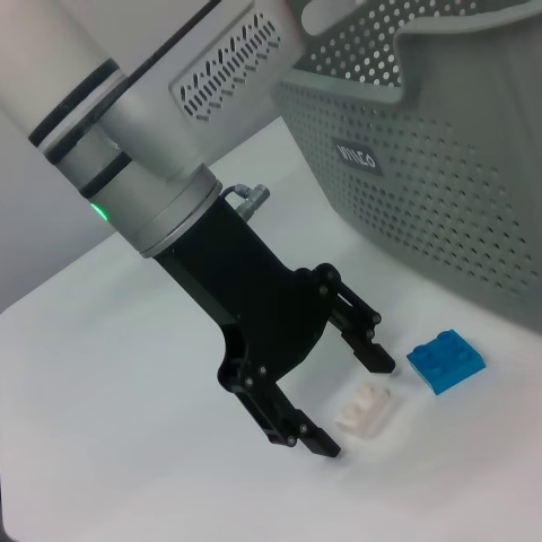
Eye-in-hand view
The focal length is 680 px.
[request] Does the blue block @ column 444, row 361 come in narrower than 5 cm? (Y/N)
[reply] Y
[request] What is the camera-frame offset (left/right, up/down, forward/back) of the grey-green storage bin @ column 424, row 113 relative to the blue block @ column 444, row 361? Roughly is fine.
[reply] left by 4 cm; up by 12 cm; back by 8 cm
